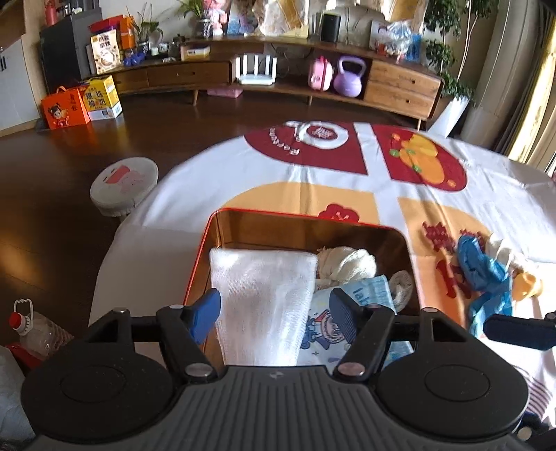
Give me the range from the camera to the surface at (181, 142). 129.4 centimeters
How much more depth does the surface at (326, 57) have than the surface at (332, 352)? 118.8 centimeters
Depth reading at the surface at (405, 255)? 21.5 centimeters
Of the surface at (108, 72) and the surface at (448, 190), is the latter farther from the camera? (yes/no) No
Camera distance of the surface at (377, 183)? 37.4 centimeters
